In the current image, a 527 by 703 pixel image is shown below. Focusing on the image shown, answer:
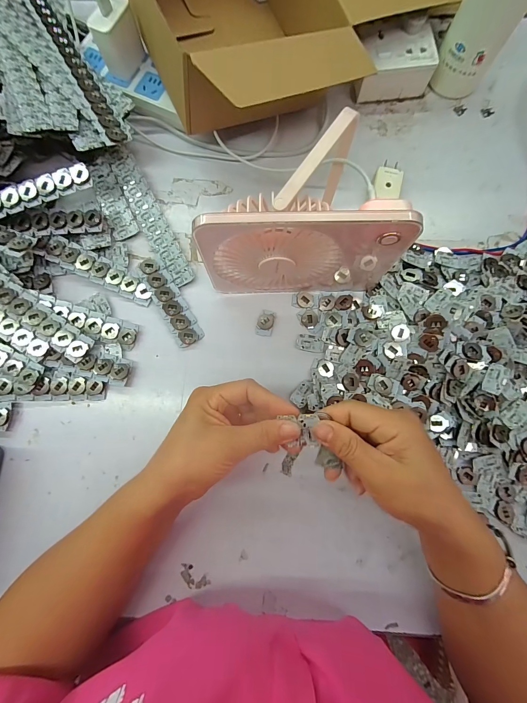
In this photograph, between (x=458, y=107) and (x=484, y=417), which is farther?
(x=458, y=107)

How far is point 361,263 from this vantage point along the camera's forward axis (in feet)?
1.134

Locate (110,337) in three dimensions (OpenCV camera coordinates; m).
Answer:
(-0.167, -0.016, 0.333)

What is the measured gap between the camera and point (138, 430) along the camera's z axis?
325 millimetres

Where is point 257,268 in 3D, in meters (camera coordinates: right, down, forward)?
(-0.006, -0.078, 0.288)

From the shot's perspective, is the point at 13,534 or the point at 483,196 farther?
the point at 483,196

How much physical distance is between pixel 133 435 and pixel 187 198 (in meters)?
0.284

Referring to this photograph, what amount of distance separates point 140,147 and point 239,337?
0.869ft

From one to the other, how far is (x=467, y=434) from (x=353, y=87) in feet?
1.445

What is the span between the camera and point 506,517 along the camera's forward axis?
30.2 centimetres

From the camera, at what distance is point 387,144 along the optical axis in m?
0.380

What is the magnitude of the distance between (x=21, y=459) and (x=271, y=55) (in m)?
0.478

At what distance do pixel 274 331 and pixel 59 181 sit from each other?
0.901ft

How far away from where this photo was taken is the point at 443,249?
0.353m

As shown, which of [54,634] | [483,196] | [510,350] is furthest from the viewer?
[483,196]

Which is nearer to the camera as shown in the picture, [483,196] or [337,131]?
[337,131]

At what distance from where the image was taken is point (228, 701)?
163mm

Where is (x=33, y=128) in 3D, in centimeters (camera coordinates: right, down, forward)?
(-24.0, -23.2, 31.7)

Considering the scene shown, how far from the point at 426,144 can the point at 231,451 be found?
436 mm

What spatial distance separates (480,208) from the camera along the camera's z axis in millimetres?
369

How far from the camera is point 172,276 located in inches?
13.69

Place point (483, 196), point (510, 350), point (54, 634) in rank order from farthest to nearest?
point (483, 196)
point (510, 350)
point (54, 634)

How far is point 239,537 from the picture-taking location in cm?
30.7
